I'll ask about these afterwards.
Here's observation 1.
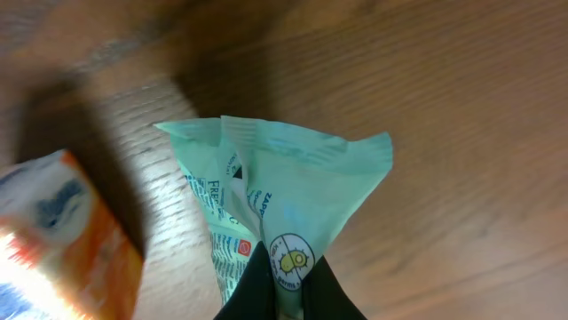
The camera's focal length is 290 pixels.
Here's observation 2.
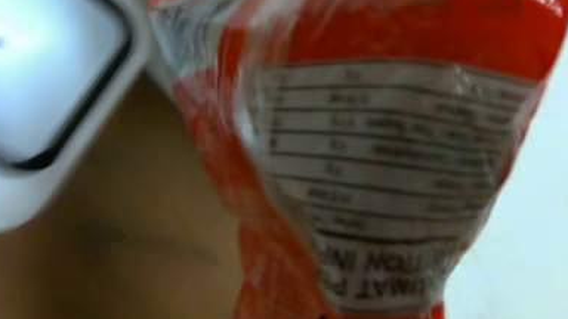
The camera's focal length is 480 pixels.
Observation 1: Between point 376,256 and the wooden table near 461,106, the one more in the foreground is the wooden table near 461,106.
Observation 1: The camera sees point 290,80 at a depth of 13 cm.
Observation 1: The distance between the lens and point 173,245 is 16 cm.
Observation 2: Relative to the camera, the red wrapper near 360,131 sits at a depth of 7 cm.
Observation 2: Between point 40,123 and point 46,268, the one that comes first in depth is point 40,123.
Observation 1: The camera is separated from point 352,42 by 13 cm.
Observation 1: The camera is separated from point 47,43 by 11 cm.
